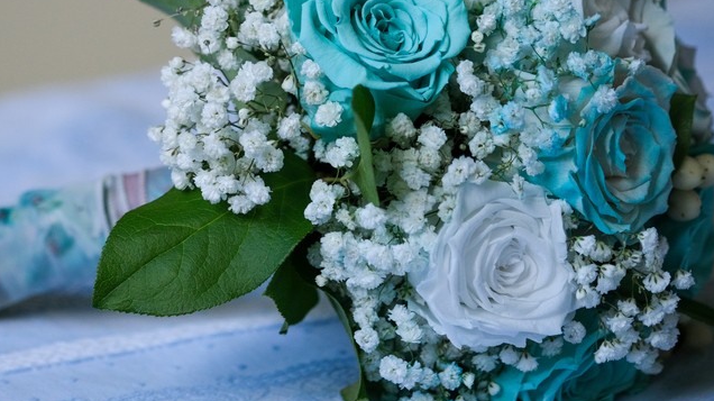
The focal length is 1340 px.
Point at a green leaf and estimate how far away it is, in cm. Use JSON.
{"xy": [201, 247], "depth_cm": 41.7}
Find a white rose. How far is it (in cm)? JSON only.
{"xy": [496, 269], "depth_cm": 41.2}
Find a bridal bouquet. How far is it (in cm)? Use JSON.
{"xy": [397, 135], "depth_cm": 41.0}
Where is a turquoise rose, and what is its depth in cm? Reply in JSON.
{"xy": [377, 32], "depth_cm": 40.7}
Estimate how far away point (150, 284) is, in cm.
41.2
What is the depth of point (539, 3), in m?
0.413
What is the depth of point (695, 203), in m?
0.439
